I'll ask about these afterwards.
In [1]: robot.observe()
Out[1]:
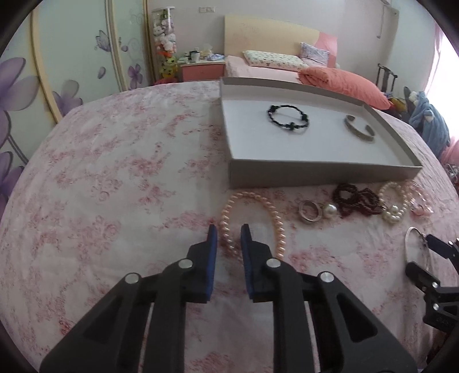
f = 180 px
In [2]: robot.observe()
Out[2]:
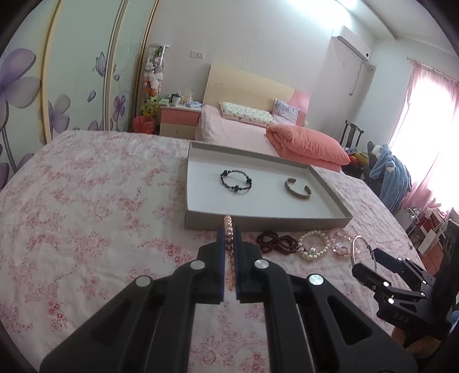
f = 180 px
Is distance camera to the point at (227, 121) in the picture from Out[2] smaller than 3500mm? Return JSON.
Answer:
{"answer": true}
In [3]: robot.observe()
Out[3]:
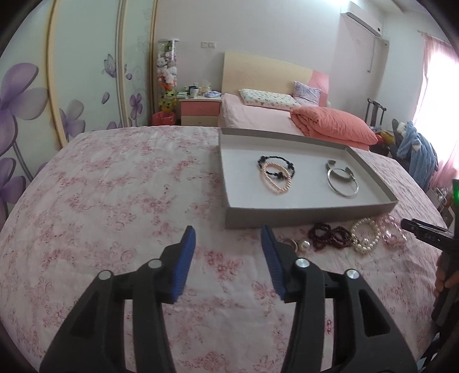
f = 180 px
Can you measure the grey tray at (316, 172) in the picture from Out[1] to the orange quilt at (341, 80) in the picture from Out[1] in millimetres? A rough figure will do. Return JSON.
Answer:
{"answer_mm": 1254}
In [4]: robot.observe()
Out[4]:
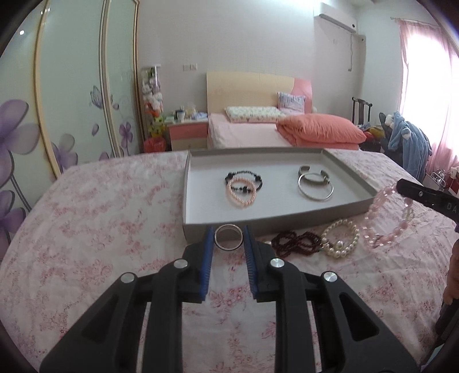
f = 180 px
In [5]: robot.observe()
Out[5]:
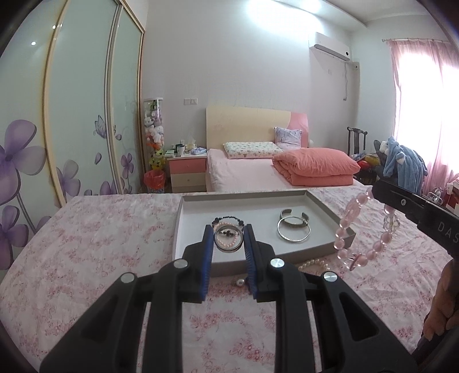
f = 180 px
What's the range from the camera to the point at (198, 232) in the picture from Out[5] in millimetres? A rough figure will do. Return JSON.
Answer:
{"answer_mm": 329}
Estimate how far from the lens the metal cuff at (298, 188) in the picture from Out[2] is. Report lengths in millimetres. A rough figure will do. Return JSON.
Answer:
{"answer_mm": 393}
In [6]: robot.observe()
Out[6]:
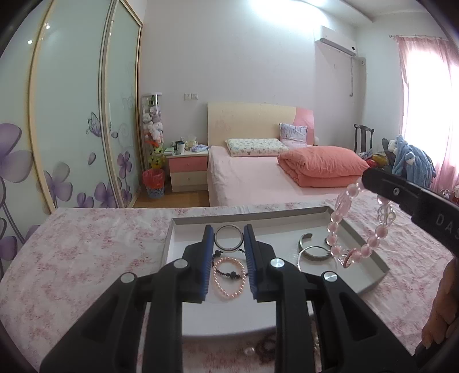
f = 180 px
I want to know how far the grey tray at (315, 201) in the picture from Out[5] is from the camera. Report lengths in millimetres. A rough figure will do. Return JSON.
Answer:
{"answer_mm": 403}
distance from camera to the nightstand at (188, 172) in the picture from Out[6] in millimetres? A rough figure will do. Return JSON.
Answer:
{"answer_mm": 1936}
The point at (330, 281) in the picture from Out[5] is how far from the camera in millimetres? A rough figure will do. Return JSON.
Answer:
{"answer_mm": 60}
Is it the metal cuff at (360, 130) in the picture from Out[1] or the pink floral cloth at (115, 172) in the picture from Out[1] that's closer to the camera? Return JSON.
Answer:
{"answer": "pink floral cloth"}
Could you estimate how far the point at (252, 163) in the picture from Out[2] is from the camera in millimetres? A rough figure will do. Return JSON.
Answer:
{"answer_mm": 413}
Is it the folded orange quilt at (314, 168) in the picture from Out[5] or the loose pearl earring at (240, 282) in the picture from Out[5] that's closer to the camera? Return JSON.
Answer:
{"answer": "loose pearl earring"}
